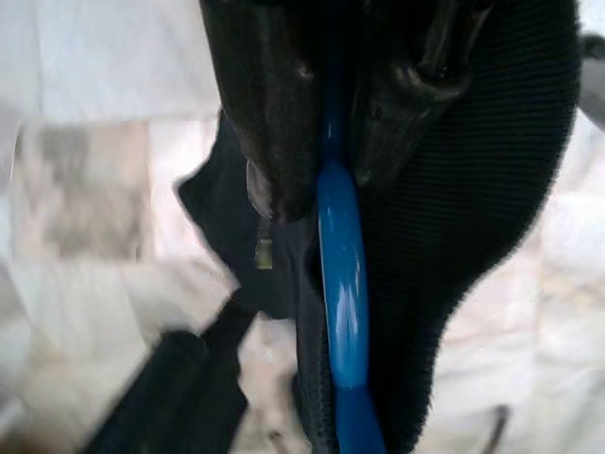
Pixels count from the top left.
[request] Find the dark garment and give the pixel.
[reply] (472, 207)
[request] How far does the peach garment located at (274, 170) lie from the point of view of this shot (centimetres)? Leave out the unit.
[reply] No peach garment visible.
